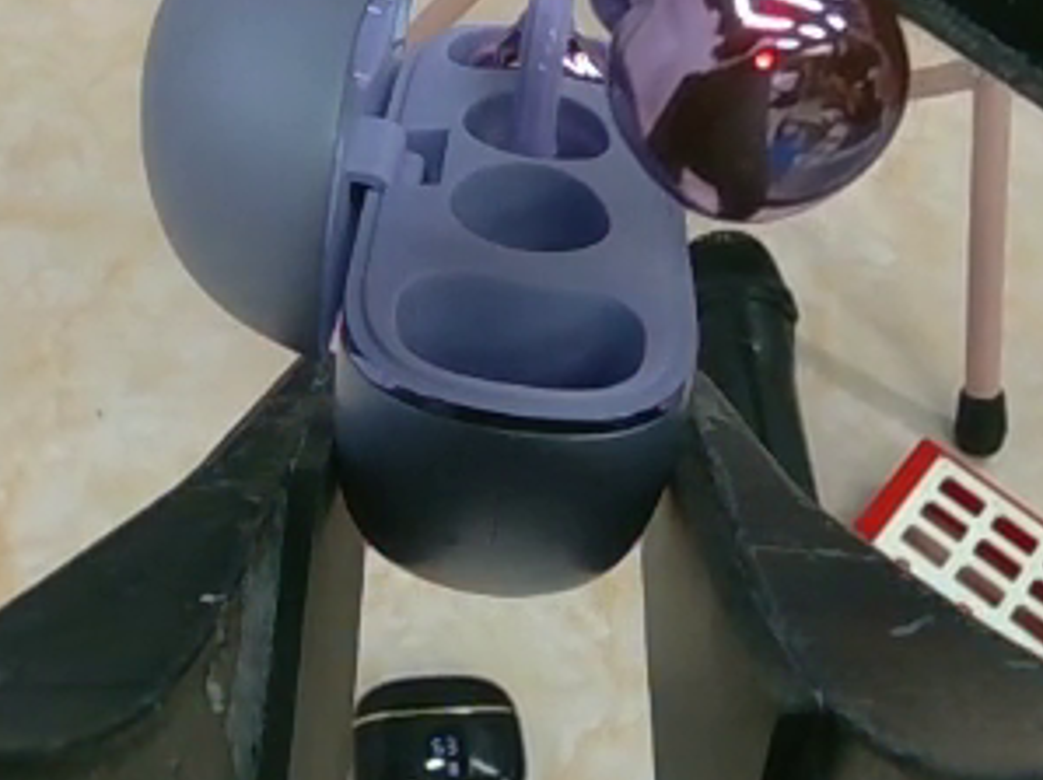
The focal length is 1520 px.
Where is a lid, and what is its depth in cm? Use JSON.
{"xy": [281, 19], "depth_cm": 11.7}
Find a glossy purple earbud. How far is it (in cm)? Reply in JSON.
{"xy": [754, 61], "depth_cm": 8.6}
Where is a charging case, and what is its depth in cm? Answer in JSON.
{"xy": [404, 246], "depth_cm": 11.6}
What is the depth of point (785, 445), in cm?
54.1
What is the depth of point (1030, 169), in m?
0.73
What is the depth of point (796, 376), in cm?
56.7
